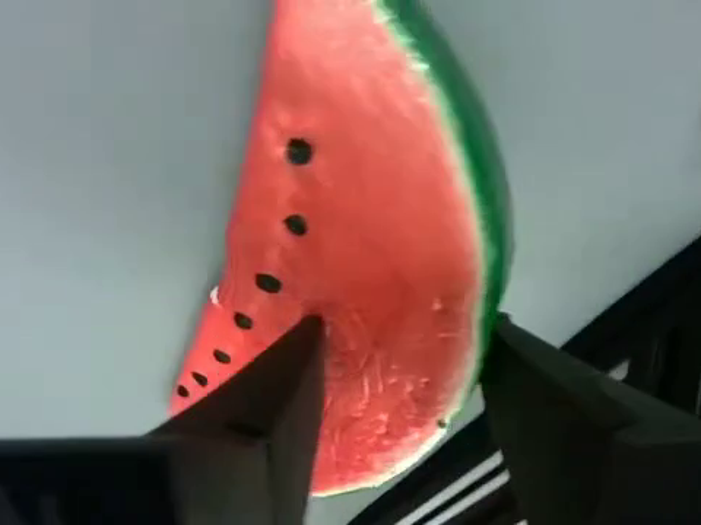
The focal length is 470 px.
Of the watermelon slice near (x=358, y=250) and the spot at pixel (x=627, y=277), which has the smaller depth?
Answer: I'd say the watermelon slice near (x=358, y=250).
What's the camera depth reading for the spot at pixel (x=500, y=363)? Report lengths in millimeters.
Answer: Estimated at 91 millimeters.
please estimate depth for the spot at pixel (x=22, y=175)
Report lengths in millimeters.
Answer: Roughly 105 millimeters from the viewpoint.
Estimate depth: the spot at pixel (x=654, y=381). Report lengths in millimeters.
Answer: It's 130 millimeters away.
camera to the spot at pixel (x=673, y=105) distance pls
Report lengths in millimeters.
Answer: 92 millimeters from the camera.
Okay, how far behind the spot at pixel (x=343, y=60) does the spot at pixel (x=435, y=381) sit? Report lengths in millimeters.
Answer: About 22 millimeters.
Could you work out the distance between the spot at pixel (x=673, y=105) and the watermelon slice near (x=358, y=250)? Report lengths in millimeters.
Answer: Estimated: 70 millimeters.
